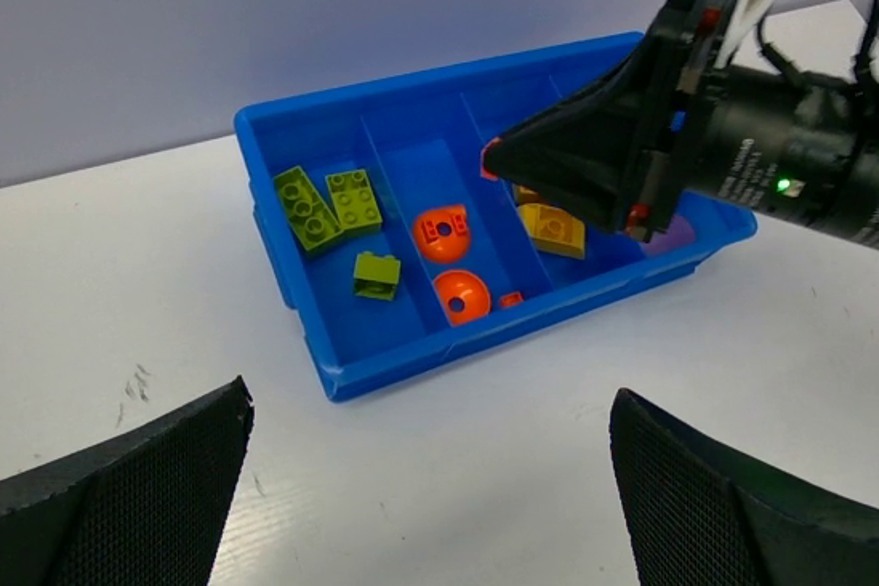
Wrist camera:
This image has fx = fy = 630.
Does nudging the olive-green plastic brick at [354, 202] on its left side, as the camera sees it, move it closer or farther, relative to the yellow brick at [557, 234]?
Closer
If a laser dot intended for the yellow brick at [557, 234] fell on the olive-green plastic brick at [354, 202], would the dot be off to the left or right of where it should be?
Left
